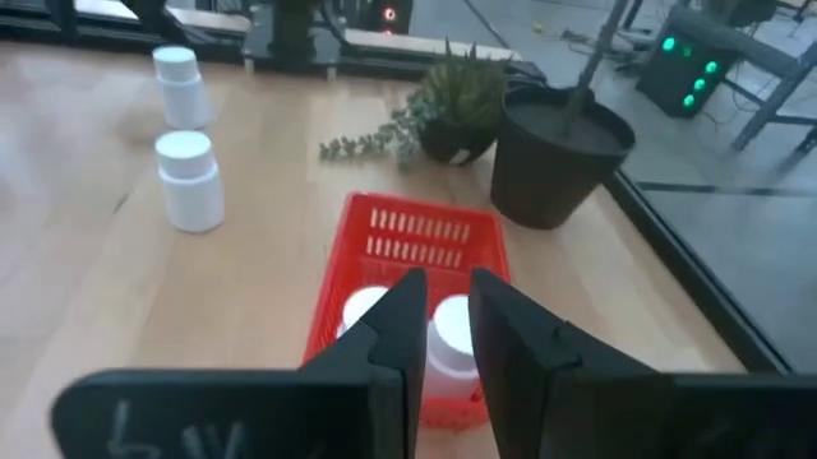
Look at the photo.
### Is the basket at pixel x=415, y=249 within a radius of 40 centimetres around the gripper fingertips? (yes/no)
Yes.

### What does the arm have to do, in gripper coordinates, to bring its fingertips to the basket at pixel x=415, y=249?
Left 0.5 centimetres, down 7.5 centimetres, forward 20.6 centimetres.

